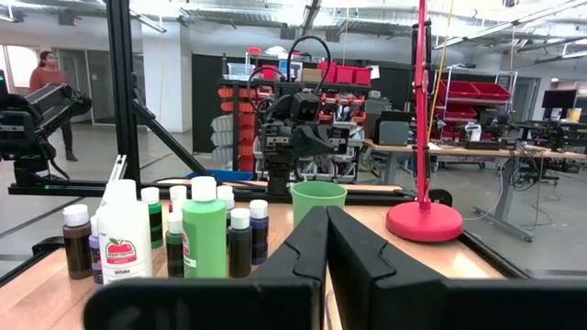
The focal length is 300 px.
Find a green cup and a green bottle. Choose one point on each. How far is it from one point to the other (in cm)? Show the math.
Green cup: at (315, 198), depth ~ 42.0 cm
Green bottle: at (204, 209), depth ~ 32.4 cm
Gap in the image plane ~ 12.7 cm
Depth gap = 42.0 - 32.4 = 9.6 cm
Total distance = sqrt(gap in the image plane**2 + depth gap**2) = sqrt(12.7**2 + 9.6**2) = 15.9 cm
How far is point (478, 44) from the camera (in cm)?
492.0
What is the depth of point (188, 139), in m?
4.900
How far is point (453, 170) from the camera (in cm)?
469.5
